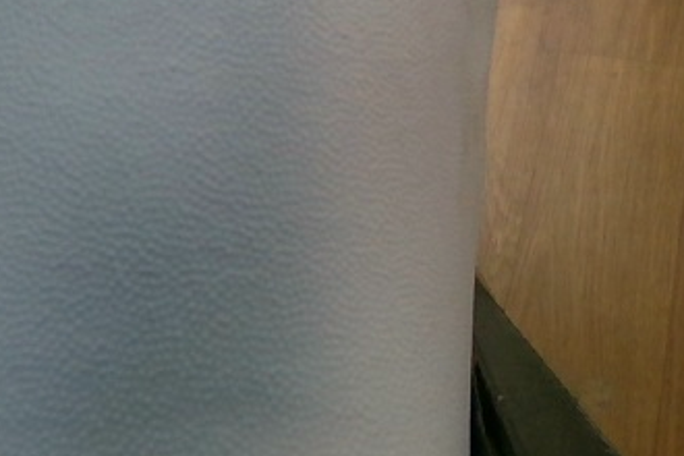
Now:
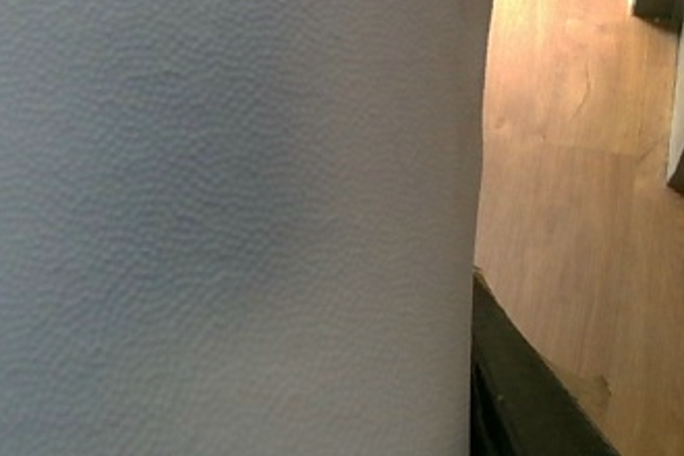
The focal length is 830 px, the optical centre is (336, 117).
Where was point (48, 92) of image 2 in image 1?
moved
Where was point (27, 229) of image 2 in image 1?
moved
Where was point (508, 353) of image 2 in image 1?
on the gripper
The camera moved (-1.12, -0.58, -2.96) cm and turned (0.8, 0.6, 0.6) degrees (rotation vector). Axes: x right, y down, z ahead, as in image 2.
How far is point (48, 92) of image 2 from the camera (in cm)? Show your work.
Same point in image 1: it moved, so can't triangulate
Estimated depth ≈ 6.0 cm
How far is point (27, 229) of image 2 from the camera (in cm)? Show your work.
Same point in image 1: it moved, so can't triangulate
Estimated depth ≈ 5.9 cm
